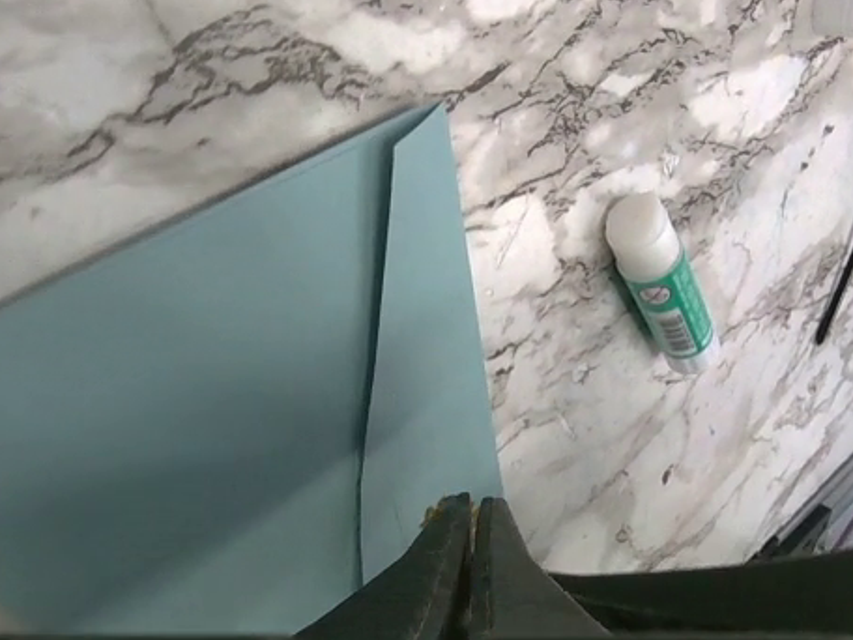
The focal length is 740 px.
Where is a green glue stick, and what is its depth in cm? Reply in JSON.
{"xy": [642, 238], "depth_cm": 19.7}
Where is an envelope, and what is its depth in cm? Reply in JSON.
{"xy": [197, 435], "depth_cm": 13.5}
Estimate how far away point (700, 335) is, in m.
0.24
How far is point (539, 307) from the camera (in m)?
0.20
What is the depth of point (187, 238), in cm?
11.9
